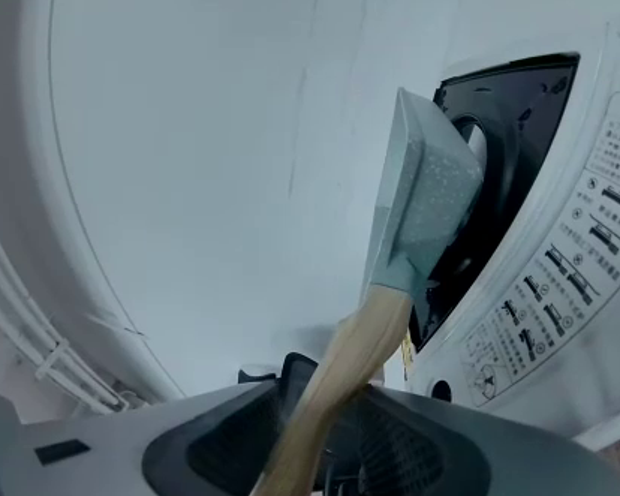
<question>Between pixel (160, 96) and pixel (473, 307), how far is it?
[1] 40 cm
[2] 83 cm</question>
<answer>[2]</answer>
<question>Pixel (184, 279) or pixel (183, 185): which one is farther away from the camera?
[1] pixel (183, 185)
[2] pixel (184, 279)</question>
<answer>[2]</answer>
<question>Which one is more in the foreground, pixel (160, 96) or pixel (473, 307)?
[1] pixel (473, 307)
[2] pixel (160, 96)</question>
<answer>[1]</answer>
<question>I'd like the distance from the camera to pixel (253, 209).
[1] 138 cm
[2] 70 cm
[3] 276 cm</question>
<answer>[2]</answer>
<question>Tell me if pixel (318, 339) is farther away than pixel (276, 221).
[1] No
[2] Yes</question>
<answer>[2]</answer>
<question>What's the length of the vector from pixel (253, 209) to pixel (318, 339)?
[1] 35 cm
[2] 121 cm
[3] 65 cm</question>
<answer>[3]</answer>
